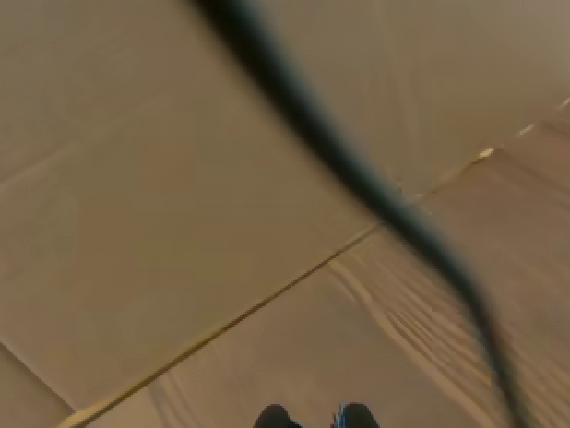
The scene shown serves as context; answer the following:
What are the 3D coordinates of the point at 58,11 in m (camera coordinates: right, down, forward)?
(-0.145, -0.129, 0.395)

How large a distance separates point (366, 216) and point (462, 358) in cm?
17.8

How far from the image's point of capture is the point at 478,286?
0.493m

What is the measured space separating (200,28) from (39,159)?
0.146 m

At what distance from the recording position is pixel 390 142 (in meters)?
0.550

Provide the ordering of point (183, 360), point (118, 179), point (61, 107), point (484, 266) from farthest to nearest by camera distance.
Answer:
point (183, 360), point (484, 266), point (118, 179), point (61, 107)

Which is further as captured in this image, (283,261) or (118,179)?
(283,261)

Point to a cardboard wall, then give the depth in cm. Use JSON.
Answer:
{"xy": [0, 118], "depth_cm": 40.7}

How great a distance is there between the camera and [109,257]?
48.1 cm

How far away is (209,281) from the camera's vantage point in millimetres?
532

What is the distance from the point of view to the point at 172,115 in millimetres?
454

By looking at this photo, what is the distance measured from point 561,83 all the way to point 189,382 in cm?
47.3

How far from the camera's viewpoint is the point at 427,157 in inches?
22.67

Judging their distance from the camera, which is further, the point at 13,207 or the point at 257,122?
the point at 257,122

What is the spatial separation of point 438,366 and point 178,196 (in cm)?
24.2

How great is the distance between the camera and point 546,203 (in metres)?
0.538

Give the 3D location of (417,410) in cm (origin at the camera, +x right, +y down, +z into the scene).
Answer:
(9.7, 14.3, 42.8)

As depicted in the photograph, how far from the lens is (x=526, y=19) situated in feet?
1.817
